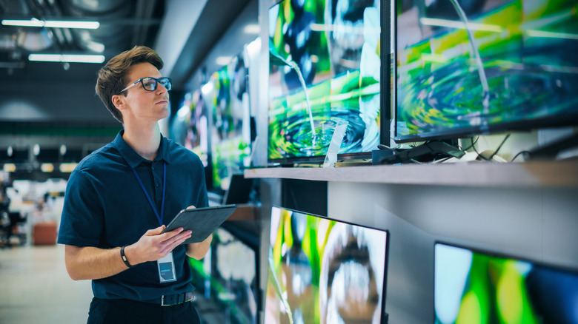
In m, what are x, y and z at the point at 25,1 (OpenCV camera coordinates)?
(-3.69, -2.26, 6.11)

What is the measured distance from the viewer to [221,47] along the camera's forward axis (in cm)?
479

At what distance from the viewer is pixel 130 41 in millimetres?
8852

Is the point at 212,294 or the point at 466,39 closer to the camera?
the point at 466,39

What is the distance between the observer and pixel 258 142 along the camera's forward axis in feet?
9.00

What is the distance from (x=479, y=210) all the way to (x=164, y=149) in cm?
124

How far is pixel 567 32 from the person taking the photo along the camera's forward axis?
2.32 ft

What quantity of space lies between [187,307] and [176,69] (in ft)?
18.3

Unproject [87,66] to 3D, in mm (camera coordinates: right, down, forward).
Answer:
(-4411, -2088, 9562)

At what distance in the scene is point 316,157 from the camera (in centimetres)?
165

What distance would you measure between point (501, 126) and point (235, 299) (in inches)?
105

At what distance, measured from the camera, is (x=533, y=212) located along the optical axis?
95cm

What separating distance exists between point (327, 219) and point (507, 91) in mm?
706

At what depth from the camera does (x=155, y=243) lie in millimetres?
1420

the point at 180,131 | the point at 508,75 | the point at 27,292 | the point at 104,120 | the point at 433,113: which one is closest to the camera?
the point at 508,75

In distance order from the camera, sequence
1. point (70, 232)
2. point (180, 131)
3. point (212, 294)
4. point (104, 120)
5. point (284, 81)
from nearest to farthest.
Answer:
point (70, 232), point (284, 81), point (212, 294), point (180, 131), point (104, 120)

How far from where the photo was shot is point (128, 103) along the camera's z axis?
1754 millimetres

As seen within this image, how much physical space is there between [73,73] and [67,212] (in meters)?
9.66

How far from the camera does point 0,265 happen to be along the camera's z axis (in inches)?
291

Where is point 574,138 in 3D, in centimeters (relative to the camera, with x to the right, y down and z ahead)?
(46, -4, 70)

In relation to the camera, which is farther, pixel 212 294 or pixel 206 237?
pixel 212 294

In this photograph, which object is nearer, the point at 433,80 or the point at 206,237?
the point at 433,80

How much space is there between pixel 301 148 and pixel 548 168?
1188mm
